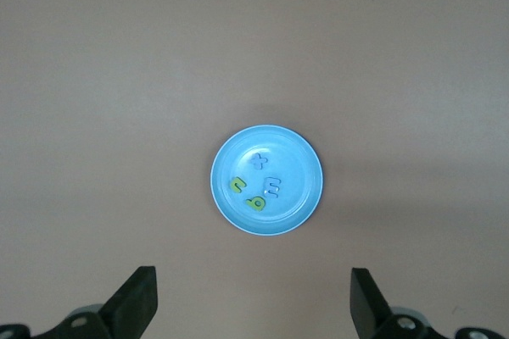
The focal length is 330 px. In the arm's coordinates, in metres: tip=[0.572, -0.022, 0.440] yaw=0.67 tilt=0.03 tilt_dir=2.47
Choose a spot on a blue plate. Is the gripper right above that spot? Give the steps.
Blue plate: pixel (266, 170)
Going straight down, the gripper lands at: (270, 180)
Offset right in the image: about -0.006 m
Offset up in the image: about 0.019 m
Image right, in the arm's axes = (cos(yaw), sin(yaw)) = (cos(0.67), sin(0.67)) = (0.784, 0.621)
Image up, in the arm's axes = (-sin(yaw), cos(yaw)) = (-0.621, 0.784)
Move = offset right * image right + offset up * image up = -0.006 * (0.784, 0.621) + 0.019 * (-0.621, 0.784) = (-0.017, 0.011) m
Target = tip + move = (0.572, -0.022) + (-0.017, 0.011) = (0.555, -0.011) m
Length of the move = sqrt((-0.017)^2 + 0.011^2) = 0.02025 m
Lined up (within 0.02 m)? 0.02025 >= 0.02, so no
